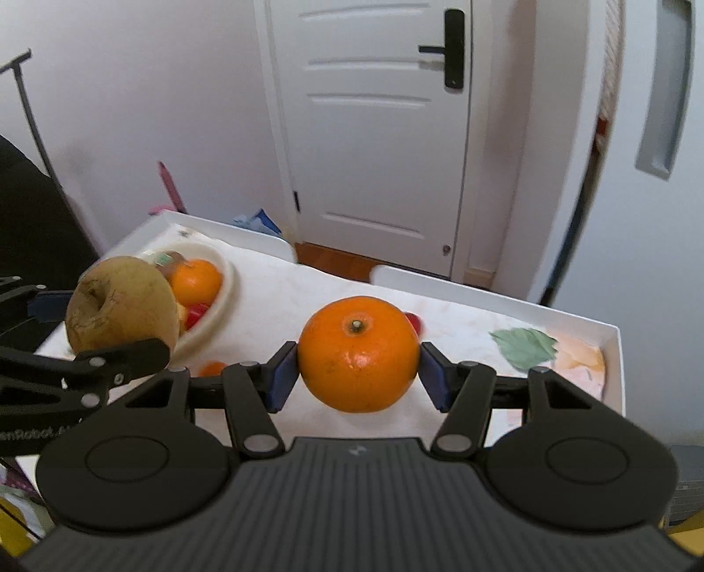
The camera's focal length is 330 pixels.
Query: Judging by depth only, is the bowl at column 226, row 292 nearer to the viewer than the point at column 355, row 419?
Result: nope
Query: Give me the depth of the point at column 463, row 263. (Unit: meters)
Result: 1.359 meters
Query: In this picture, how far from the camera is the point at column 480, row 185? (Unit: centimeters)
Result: 109.9 centimeters
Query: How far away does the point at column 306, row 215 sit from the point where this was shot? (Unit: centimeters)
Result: 157.7 centimeters
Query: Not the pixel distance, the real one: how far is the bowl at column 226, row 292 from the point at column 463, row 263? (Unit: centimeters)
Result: 118.9 centimeters
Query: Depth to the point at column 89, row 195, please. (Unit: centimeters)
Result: 66.6 centimeters
